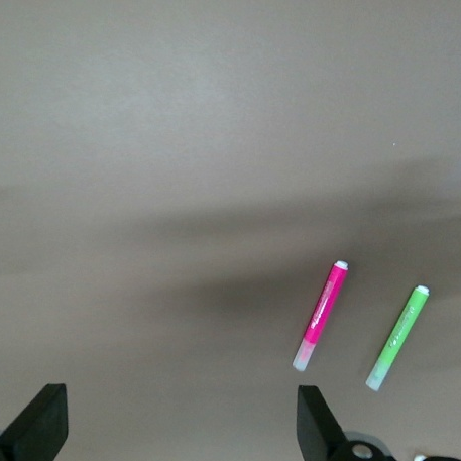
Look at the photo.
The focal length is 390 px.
Q1. Sideways distance, fingertips to the pink marker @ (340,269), in mm? Leave out the unit. Use signs: + is right.
A1. +151

Q2. what depth is the pink marker at
Answer in mm. Leave out the unit.
A2. 416

